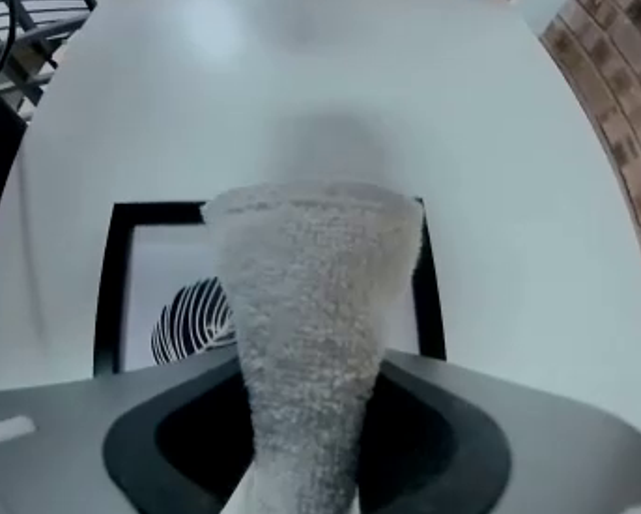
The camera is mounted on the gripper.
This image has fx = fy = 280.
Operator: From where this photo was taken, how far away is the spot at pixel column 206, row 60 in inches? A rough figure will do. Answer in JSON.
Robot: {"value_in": 8}
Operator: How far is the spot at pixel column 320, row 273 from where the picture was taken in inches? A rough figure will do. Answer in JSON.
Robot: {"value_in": 3}
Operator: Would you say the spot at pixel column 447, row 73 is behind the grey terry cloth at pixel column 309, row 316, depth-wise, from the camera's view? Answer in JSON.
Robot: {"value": true}
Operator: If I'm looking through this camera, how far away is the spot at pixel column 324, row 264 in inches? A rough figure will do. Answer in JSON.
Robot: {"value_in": 3}
